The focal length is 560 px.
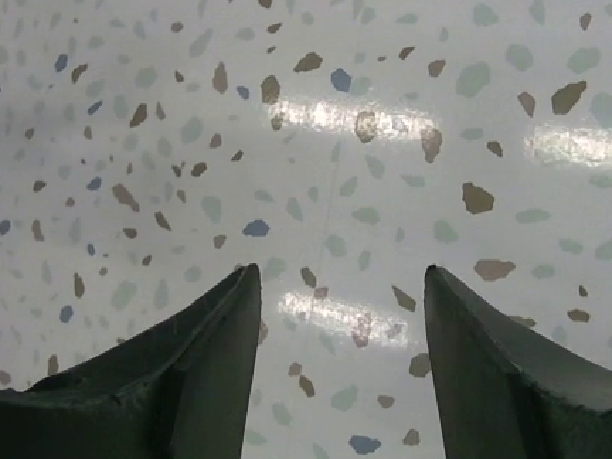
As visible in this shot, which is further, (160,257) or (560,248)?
(160,257)

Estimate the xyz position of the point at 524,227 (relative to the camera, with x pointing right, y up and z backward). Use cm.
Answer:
(11.4, 0.1, -28.2)

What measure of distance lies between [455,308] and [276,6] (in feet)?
0.96

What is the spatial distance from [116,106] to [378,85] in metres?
0.21

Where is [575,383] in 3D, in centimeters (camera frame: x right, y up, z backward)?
(3.7, -2.1, -7.3)

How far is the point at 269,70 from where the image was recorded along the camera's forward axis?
35.4 cm

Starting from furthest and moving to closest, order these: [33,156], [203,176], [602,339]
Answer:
[33,156]
[203,176]
[602,339]

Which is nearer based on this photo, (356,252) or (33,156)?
(356,252)

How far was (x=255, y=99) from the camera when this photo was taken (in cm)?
35.9

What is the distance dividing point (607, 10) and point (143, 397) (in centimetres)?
28.6

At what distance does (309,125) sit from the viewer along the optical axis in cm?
34.1

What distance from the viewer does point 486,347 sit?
0.295ft

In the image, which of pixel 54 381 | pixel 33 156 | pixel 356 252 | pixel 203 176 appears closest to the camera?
pixel 54 381

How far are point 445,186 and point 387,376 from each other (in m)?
0.11

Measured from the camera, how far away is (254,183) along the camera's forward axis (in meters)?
0.36

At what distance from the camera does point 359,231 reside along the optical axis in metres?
0.33

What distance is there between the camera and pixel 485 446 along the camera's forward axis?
0.09 m

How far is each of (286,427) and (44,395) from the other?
0.991 ft

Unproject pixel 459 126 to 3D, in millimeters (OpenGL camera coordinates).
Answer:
(84, 56, -297)

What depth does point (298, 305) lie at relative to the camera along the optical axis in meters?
0.35

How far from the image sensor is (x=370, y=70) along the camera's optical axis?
322mm

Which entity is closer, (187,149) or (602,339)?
(602,339)

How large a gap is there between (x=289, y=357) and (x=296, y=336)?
0.01 m
